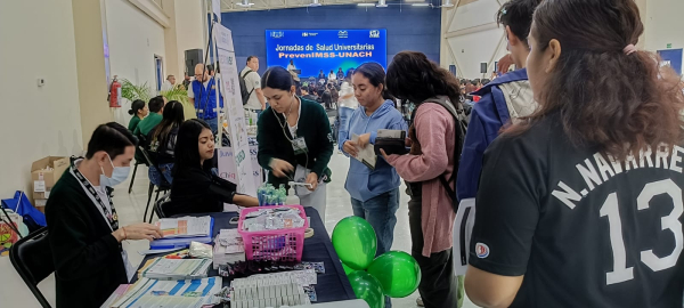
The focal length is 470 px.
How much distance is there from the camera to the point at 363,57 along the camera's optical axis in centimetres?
1834

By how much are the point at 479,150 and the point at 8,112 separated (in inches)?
120

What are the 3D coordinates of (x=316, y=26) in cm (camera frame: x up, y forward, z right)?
(499, 1834, -101)

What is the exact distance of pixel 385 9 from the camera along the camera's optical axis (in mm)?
18453

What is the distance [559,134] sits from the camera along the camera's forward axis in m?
0.82

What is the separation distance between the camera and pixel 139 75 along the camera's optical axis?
28.5ft

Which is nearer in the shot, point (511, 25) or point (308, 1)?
point (511, 25)

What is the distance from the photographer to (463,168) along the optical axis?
1.48 metres

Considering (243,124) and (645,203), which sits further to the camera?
(243,124)

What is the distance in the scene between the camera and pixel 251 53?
18125mm

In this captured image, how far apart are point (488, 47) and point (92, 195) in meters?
15.5

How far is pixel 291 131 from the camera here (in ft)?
9.29

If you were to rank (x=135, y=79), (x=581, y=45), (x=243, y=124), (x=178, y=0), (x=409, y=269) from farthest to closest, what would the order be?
(x=178, y=0), (x=135, y=79), (x=243, y=124), (x=409, y=269), (x=581, y=45)

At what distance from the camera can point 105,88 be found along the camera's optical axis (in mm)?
5234

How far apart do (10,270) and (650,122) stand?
3.30 m

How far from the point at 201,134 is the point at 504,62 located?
1665mm

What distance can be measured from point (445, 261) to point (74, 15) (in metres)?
4.94

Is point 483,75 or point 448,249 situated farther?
point 483,75

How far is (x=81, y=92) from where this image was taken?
16.8 feet

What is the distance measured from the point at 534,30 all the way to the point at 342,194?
5.03 m

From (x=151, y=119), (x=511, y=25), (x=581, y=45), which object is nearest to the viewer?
(x=581, y=45)

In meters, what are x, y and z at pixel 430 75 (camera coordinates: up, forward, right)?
(0.36, 2.14, 0.40)

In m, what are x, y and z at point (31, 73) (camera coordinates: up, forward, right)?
(0.59, 3.43, -2.28)
